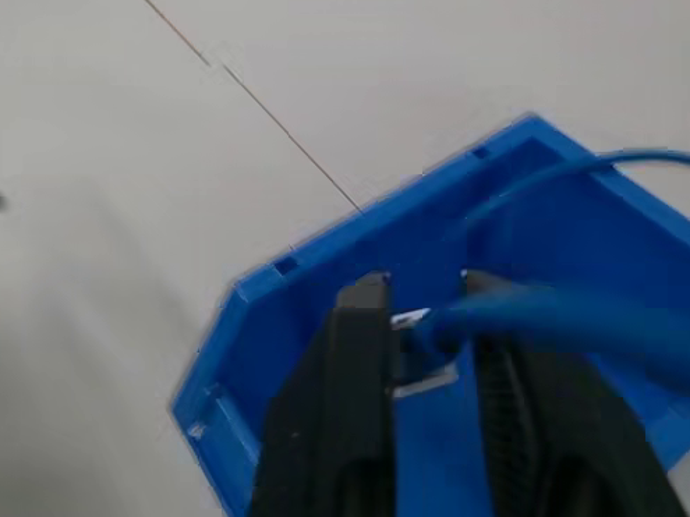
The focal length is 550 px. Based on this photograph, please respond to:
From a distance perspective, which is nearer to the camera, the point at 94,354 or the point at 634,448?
the point at 634,448

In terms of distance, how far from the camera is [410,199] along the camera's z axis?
19.4 centimetres

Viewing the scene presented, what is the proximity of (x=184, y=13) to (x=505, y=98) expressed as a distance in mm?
292

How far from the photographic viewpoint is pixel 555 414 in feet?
0.202

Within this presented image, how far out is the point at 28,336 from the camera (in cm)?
28.4

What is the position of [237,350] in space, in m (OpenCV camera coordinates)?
(-0.034, 0.030, 0.181)

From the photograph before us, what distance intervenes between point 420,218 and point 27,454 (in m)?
0.199

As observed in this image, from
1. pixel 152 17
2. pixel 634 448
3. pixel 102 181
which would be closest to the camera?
pixel 634 448

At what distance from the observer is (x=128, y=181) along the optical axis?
0.348 metres

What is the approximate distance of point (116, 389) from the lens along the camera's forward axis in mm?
264

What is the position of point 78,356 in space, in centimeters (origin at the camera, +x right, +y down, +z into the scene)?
(-13.0, 4.8, 27.6)

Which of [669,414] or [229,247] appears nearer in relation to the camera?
[669,414]

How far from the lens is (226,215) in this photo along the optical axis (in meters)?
0.327

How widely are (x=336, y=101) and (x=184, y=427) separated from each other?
0.859ft

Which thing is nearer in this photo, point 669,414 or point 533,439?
point 533,439

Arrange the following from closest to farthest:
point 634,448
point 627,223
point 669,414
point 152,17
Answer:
point 634,448, point 669,414, point 627,223, point 152,17

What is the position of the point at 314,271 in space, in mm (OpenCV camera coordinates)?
(-10, 4, 182)

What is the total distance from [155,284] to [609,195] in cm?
22.7

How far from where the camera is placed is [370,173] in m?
0.341

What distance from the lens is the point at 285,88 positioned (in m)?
0.401

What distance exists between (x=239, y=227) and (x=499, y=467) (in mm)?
266

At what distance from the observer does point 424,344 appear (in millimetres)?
85
